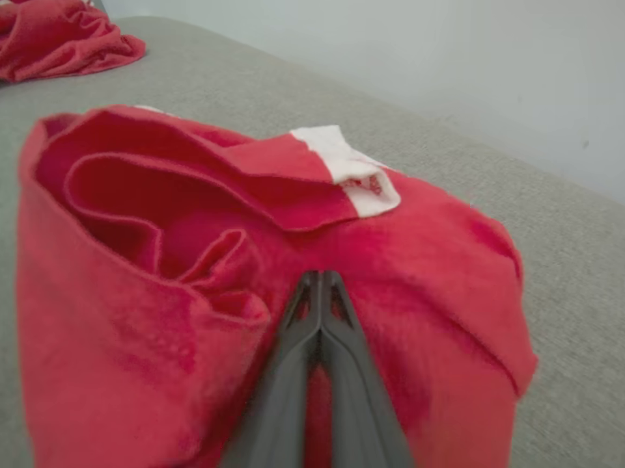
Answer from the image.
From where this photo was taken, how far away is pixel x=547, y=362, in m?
Depth: 0.123 m.
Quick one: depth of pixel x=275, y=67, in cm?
About 30.0 cm from the camera.
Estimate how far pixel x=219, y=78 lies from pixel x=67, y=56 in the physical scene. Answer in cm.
My estimate is 13.0 cm.
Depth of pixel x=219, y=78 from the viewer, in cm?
That's 27.4 cm.
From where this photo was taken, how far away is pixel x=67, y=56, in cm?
That's 26.8 cm.
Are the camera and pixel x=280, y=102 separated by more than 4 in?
Yes
